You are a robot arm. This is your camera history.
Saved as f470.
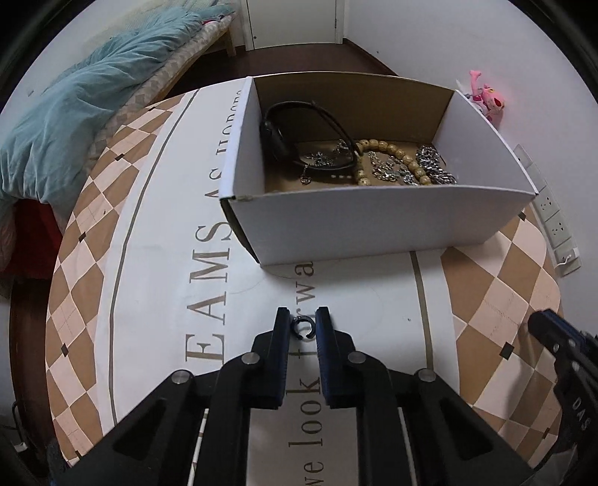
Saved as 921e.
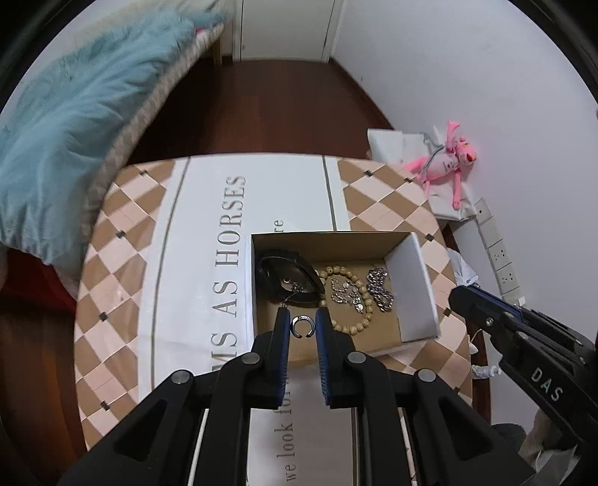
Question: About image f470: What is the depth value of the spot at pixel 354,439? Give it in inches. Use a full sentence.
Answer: From the lens, the spot at pixel 354,439 is about 3.9 inches away.

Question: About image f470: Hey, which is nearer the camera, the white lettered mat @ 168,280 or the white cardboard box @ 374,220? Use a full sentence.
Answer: When the white lettered mat @ 168,280 and the white cardboard box @ 374,220 are compared by distance to the camera, the closer is the white cardboard box.

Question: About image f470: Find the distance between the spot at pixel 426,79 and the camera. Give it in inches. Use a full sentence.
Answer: The photo places the spot at pixel 426,79 at a depth of 31.1 inches.

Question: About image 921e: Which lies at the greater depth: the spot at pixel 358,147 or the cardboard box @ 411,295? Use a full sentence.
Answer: Of the spot at pixel 358,147 and the cardboard box @ 411,295, the more remote from the camera is the spot at pixel 358,147.

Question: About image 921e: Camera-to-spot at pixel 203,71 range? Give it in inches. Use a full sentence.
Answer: From the lens, the spot at pixel 203,71 is about 54.8 inches away.

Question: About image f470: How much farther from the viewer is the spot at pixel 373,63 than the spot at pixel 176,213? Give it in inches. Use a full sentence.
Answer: Behind the spot at pixel 176,213, at a greater camera distance, sits the spot at pixel 373,63, by 41.5 inches.

